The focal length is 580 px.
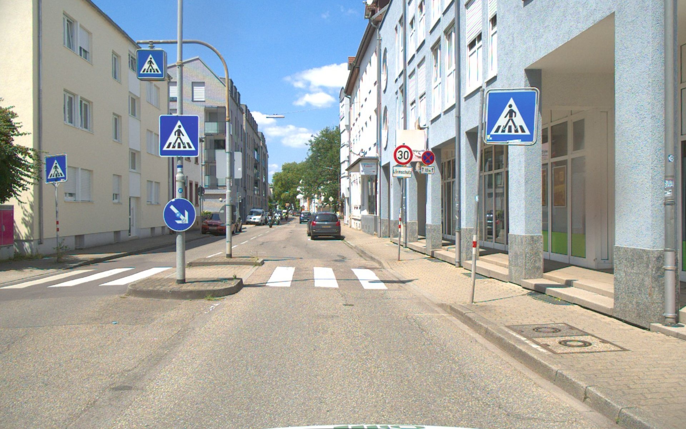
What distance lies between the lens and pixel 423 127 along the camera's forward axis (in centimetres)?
1921

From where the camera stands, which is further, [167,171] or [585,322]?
[167,171]

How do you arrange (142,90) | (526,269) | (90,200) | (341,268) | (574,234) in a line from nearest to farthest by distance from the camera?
(526,269) < (574,234) < (341,268) < (90,200) < (142,90)

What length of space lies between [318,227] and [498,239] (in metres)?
15.6

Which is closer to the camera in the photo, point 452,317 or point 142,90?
point 452,317

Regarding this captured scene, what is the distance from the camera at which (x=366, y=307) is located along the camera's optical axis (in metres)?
9.37

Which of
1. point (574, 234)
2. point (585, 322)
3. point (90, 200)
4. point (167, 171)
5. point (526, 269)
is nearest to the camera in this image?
point (585, 322)

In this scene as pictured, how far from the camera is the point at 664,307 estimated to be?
692 cm

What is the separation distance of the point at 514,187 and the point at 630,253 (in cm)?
414

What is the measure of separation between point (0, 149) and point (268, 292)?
9.48 meters

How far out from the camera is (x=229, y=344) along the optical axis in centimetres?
671

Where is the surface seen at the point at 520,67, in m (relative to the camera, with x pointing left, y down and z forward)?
(-3.34, -2.66, 11.19)

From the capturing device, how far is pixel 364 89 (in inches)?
1509

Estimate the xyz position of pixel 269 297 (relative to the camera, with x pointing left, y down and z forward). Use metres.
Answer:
(1.43, 1.49, 10.37)

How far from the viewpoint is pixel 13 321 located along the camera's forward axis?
26.8 feet

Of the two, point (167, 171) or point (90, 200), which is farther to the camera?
point (167, 171)

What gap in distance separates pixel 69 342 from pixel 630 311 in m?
6.99

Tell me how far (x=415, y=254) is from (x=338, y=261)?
9.29 ft

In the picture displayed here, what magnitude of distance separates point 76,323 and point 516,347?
5735mm

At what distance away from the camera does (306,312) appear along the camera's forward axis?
882 cm

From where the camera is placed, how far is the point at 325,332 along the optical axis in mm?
7400

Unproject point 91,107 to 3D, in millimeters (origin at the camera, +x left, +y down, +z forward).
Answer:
(10886, -4157, 24419)

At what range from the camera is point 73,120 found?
22.8 m
